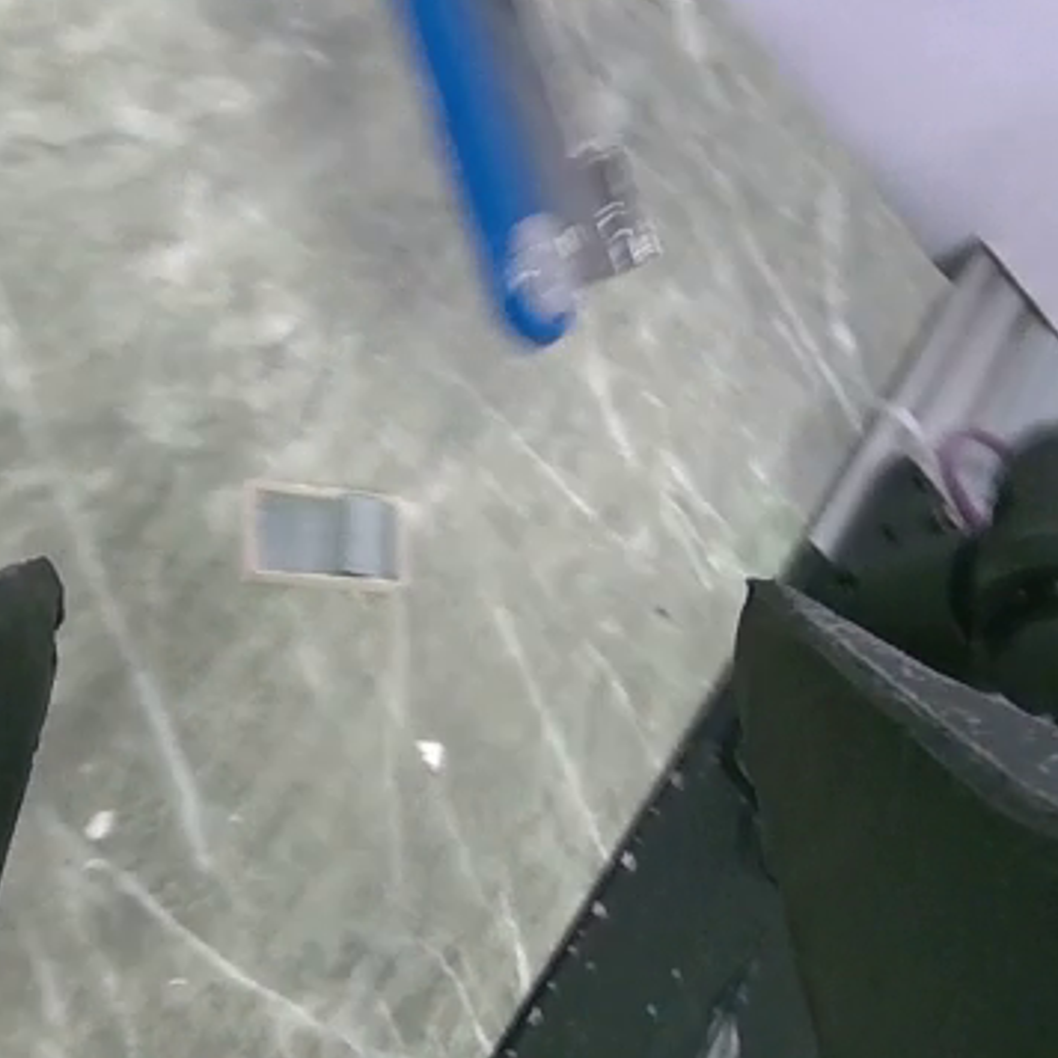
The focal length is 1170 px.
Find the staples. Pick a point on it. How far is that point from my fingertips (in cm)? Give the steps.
Where the fingertips would meet: at (395, 601), depth ≈ 14.9 cm
Staples: at (322, 533), depth ≈ 37.2 cm
Ahead = object depth - fingertip depth = 37.2 - 14.9 = 22.3 cm
Right of the fingertips ≈ -3.2 cm
Down from the fingertips ≈ 0.5 cm
Total distance = sqrt(ahead^2 + right^2 + down^2) = sqrt(22.3^2 + (-3.2)^2 + 0.5^2) = 22.5 cm
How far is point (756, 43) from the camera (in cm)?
61.8
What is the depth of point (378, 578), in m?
0.375
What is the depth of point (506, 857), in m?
0.372
